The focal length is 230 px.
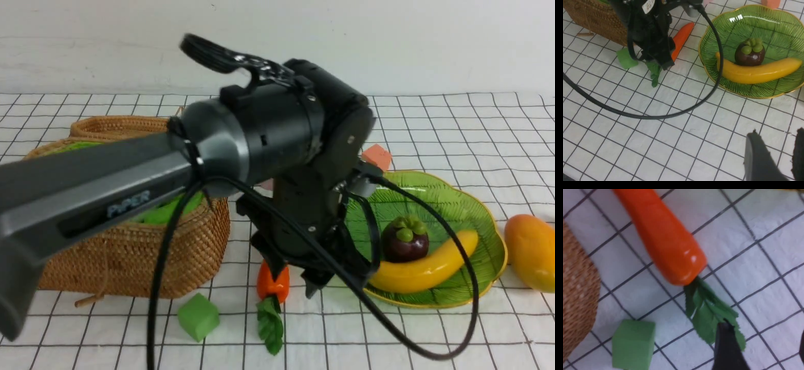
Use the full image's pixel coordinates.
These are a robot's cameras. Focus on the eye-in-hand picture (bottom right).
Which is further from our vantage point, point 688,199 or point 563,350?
point 688,199

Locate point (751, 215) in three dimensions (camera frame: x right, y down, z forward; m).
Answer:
(0.059, -0.055, 0.198)

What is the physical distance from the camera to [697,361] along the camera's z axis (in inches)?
9.49

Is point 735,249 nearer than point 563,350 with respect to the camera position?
No

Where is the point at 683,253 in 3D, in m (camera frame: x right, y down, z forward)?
(0.000, -0.021, 0.180)

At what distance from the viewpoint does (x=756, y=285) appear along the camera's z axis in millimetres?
215

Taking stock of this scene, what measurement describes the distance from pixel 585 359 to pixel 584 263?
11.2 cm

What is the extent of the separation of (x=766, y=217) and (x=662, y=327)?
143 millimetres

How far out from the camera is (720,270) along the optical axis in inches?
8.39

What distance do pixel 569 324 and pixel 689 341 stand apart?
116mm

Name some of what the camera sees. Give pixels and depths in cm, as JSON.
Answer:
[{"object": "carrot", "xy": [664, 236], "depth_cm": 17.9}]

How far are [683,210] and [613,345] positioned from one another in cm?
13.6

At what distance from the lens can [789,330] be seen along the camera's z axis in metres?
0.225

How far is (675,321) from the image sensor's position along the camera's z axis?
0.230 metres

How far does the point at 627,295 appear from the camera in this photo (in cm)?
22.6

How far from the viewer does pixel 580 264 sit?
20.2 centimetres

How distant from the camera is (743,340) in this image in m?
0.205

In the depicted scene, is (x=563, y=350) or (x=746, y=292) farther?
(x=746, y=292)
